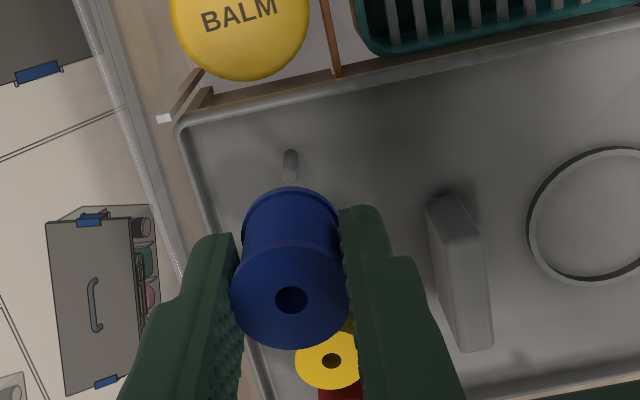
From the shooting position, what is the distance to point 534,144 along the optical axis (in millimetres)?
222

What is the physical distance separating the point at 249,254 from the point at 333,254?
1.9cm

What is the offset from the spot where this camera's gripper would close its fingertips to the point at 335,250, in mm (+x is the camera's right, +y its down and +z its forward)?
(11, -2, -15)

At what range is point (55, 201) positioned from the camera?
234 millimetres

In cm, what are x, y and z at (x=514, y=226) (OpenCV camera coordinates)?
(8.0, 1.1, 23.6)

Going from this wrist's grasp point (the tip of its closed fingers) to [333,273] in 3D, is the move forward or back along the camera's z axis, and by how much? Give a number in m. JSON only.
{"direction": "back", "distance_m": 0.024}

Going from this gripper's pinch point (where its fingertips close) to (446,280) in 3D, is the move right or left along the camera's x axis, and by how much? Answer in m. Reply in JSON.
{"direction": "right", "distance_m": 0.053}

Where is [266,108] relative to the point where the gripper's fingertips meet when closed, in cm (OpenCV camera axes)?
(-1.2, -4.6, 5.0)

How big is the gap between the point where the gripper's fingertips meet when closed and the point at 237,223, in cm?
8.3

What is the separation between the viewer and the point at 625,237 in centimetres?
24.0

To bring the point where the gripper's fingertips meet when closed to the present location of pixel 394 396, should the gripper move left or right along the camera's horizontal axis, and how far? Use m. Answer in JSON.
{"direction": "right", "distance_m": 0.018}

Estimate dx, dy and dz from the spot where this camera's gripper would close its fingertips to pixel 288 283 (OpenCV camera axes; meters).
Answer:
(0.000, 0.005, -0.024)

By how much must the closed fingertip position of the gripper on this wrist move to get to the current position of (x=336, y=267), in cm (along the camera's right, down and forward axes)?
(1.1, 0.1, -2.5)

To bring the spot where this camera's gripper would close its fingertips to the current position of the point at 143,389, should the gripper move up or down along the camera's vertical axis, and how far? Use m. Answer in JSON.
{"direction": "down", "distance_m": 0.018}

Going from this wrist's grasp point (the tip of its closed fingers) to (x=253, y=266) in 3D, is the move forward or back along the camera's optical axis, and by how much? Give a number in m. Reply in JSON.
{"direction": "back", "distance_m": 0.026}

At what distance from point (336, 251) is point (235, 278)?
0.083ft

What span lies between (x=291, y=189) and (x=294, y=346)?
0.04 metres

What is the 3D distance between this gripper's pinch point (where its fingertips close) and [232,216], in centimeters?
8.2

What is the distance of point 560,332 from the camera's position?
25.9 centimetres

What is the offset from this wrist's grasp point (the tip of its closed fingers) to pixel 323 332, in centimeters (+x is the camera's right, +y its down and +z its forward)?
(0.8, 1.7, -1.8)
